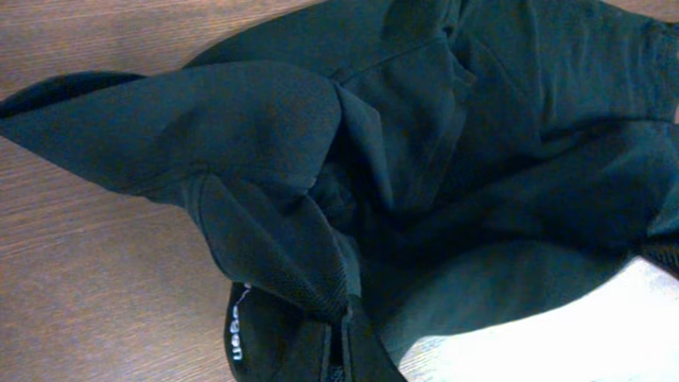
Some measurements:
Query: Find out if the point at 196,77 is farther than 99 mm from the camera
Reply YES or NO.
Result: YES.
Query: Which is farther out, the point at 433,177 or the point at 350,131? Use a full sentence.
Result: From the camera's viewpoint, the farther of the point at 433,177 and the point at 350,131 is the point at 433,177.
Query: Please report the distance between the lens and the point at 444,87. Measure in millimetres. Use a full sentence.
Result: The camera sees the point at 444,87 at a depth of 298 mm.
Query: distance camera the point at 134,245
Measure in millimetres. Use a full sentence.
Result: The point at 134,245 has a depth from the camera of 253 mm.
Query: If I'm looking through this camera, how far away is the point at 297,96, in millimetres? Use a full sentence.
Result: Seen from the camera, the point at 297,96 lies at a depth of 231 mm.
